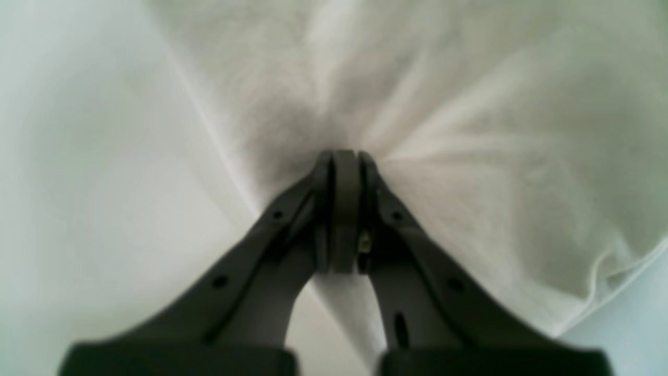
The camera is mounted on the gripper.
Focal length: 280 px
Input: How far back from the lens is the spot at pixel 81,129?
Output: It's 5.1 inches away.
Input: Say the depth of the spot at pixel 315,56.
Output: It's 4.9 inches away.
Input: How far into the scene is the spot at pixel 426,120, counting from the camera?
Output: 4.8 inches.
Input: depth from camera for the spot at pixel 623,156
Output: It's 4.6 inches away.
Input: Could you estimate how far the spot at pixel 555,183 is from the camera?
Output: Its depth is about 4.7 inches.
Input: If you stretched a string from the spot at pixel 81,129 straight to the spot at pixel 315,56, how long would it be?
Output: approx 4.5 inches
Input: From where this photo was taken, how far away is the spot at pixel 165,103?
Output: It's about 5.0 inches away.
